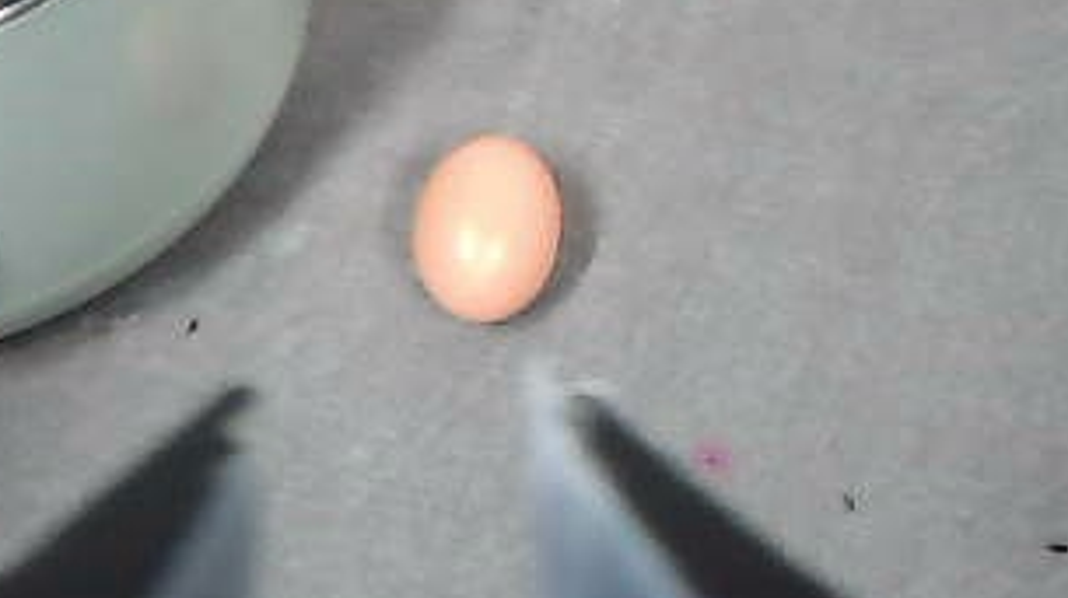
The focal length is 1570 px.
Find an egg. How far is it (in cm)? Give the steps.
Position in the image: (484, 225)
Edge pixels: (488, 138), (488, 319)
Apparent span = 319 - 138 = 181 px
Actual span ≈ 5.4 cm
Depth = focal length × actual span / apparent span = 1570 × 5.4 / 181 = 46.8 cm
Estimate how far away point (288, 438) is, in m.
0.449
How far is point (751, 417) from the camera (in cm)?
43.8
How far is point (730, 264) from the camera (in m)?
0.470
